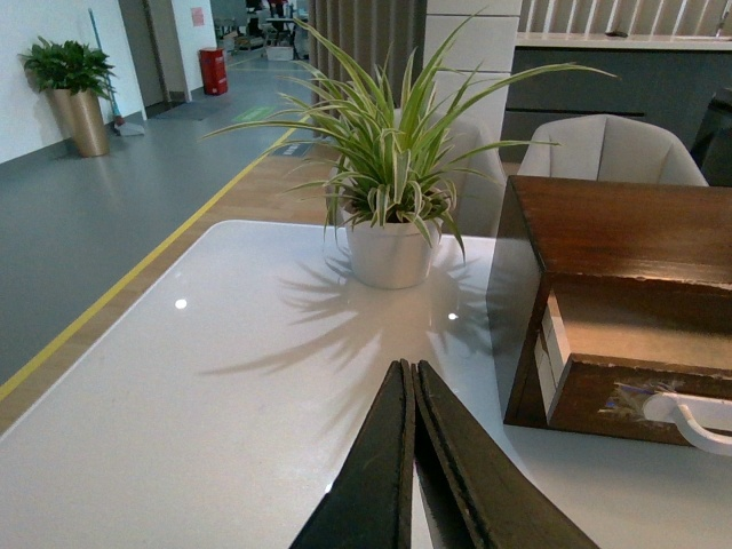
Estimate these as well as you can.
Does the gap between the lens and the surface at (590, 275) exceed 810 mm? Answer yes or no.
no
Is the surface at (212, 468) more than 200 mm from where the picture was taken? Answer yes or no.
yes
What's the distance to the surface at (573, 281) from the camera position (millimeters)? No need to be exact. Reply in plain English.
The surface at (573, 281) is at a depth of 405 mm.
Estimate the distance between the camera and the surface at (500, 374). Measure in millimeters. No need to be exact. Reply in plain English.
The z-distance from the camera to the surface at (500, 374) is 554 mm.
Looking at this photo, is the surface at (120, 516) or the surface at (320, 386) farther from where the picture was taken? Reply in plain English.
Checking the surface at (120, 516) against the surface at (320, 386), the farther from the camera turns out to be the surface at (320, 386).
